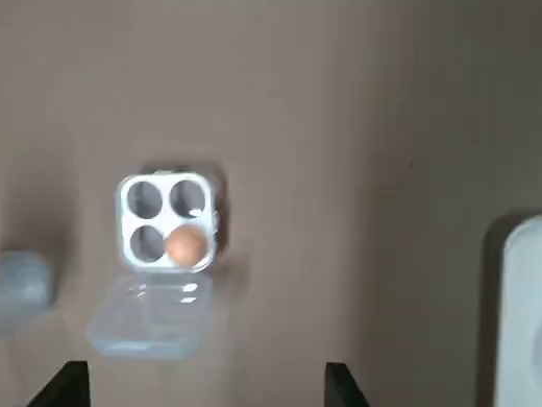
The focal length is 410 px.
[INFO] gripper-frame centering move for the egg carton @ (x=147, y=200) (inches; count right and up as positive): (-3, 2)
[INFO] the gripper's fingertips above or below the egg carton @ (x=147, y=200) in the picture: below
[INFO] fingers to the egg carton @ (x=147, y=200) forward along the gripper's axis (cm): 29
